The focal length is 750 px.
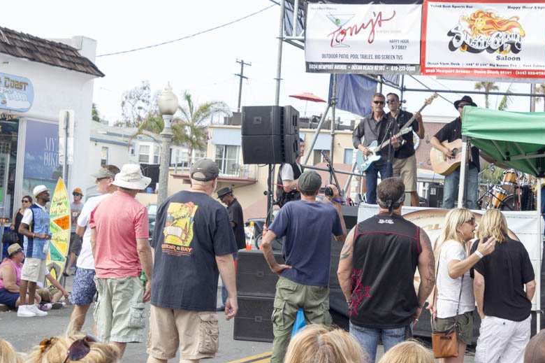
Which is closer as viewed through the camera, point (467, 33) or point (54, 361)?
point (54, 361)

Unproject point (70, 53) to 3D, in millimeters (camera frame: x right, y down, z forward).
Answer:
(-4633, -2939, 17318)

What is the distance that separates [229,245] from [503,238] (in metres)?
2.24

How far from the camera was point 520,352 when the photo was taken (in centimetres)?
604

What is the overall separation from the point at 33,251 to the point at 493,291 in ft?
21.9

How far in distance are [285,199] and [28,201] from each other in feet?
16.5

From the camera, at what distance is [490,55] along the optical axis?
995 cm

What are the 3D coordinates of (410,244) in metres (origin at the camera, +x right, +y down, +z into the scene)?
(0.98, 0.45, 5.37)

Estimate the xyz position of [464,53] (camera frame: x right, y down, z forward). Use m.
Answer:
(2.55, -1.70, 10.02)

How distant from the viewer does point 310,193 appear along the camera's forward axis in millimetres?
6425

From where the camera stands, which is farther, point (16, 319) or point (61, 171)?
point (61, 171)

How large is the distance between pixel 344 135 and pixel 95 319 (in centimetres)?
4057

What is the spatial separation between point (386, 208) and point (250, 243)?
1604 cm

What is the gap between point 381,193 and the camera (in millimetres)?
5483

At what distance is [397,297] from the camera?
17.7ft

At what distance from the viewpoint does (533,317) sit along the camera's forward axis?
344 inches

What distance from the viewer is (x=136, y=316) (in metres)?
6.47

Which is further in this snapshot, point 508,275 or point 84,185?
point 84,185

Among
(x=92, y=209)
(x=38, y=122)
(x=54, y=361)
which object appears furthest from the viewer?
(x=38, y=122)

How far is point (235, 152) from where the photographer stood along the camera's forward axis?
52.2 metres

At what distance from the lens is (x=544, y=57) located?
32.0 feet

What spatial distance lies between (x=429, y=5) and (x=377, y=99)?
5.22ft

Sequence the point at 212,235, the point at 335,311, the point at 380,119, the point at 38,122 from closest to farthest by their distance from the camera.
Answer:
the point at 212,235, the point at 335,311, the point at 380,119, the point at 38,122
